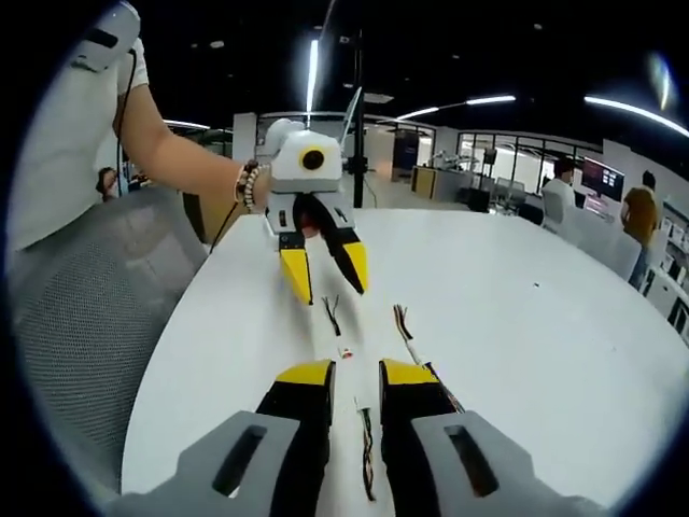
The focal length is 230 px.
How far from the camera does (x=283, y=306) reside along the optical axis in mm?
267

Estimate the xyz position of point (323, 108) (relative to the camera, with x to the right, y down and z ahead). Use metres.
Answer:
(-0.774, -4.070, 4.973)

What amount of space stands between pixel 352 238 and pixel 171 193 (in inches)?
14.16

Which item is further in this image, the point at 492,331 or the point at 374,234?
the point at 374,234

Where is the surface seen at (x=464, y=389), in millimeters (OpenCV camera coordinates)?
(101, 114, 165)

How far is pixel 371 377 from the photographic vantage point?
0.183 meters

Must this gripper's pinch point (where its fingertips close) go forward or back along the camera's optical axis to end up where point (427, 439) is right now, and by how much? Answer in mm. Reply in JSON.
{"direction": "back", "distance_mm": 79}

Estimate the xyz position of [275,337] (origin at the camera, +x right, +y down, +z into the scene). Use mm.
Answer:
(-81, 78, 219)

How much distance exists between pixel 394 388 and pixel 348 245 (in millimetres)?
147

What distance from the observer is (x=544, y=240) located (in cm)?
58.9

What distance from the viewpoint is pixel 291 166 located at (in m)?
0.213

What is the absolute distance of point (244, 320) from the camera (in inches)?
9.31

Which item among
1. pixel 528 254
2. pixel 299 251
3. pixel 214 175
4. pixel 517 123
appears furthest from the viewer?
pixel 517 123

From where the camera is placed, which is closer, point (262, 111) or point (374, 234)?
point (374, 234)

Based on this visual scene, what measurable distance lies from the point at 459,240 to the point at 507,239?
0.199 metres

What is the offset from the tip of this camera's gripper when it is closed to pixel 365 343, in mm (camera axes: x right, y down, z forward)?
(1, 26, 93)

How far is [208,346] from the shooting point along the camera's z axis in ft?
0.635

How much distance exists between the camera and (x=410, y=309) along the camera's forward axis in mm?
271

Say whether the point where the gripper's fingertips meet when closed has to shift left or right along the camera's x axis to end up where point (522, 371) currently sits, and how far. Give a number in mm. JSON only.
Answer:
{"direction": "right", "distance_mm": 168}

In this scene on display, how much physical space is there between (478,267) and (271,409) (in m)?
0.414

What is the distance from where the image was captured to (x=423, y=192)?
501.5 centimetres

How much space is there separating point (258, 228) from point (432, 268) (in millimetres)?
401

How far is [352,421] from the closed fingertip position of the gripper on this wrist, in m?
0.068

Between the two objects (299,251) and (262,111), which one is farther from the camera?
(262,111)

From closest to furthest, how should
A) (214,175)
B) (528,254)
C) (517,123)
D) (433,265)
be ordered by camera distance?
(214,175), (433,265), (528,254), (517,123)

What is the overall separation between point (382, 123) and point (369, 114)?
412mm

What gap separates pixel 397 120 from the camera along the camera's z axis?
5147 mm
